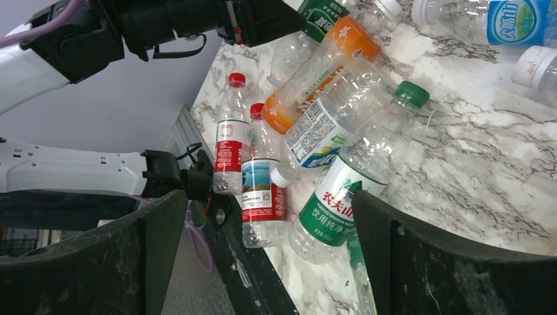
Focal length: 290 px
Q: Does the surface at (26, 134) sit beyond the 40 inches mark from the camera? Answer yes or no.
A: no
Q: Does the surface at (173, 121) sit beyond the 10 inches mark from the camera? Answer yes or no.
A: yes
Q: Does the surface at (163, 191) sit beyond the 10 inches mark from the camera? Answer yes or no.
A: yes
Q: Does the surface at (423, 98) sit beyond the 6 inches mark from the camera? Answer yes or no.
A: yes
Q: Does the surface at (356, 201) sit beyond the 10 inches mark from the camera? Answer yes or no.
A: no
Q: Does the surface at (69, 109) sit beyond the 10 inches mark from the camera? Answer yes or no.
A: yes
